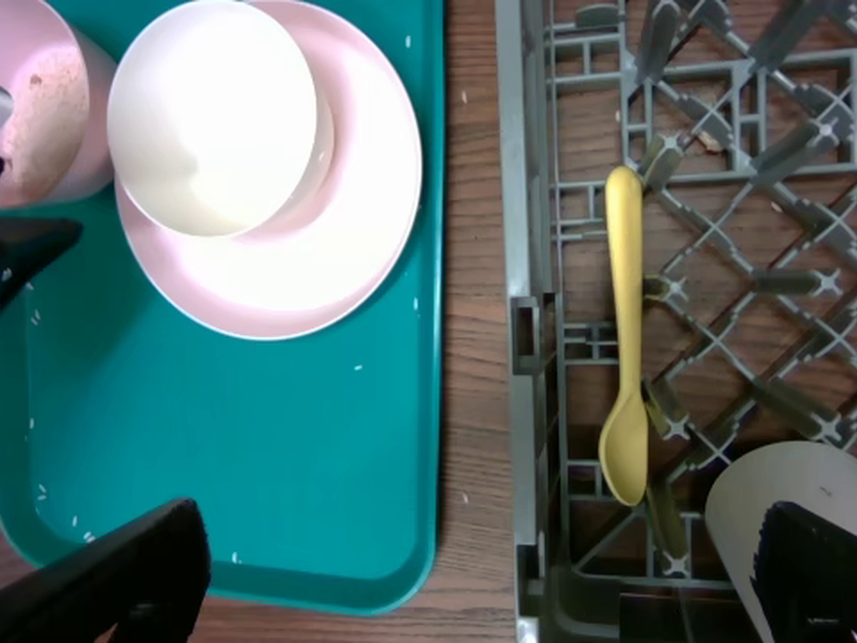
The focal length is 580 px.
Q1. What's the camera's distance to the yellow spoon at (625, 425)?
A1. 0.260 m

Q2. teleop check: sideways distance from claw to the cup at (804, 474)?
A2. right by 0.132 m

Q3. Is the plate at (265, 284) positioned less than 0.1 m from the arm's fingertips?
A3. no

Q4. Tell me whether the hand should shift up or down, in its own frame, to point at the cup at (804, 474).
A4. down

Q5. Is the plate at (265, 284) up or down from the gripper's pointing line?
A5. down

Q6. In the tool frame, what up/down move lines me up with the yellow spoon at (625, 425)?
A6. down by 0.081 m

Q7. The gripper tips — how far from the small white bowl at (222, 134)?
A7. 0.321 m

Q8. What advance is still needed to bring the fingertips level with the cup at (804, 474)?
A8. 0.116 m

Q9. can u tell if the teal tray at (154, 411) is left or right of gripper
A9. left

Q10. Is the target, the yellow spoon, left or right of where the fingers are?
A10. right

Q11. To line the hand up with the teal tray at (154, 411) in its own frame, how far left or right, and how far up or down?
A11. left by 0.209 m, then down by 0.135 m

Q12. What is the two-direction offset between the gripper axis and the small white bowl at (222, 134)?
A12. left by 0.154 m, then up by 0.029 m

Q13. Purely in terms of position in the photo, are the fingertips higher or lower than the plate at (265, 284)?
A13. lower

